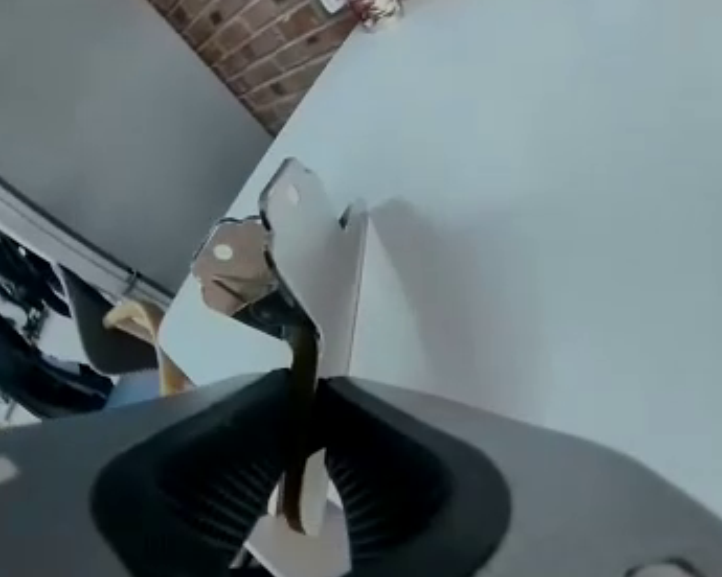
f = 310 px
proximity winner the spot at pixel (597,304) vs the spot at pixel (164,268): the spot at pixel (597,304)
proximity winner the spot at pixel (400,59) vs the spot at pixel (76,124): the spot at pixel (400,59)
proximity winner the spot at pixel (589,270) vs the spot at pixel (141,331): the spot at pixel (589,270)
depth of the spot at pixel (155,260): 561mm
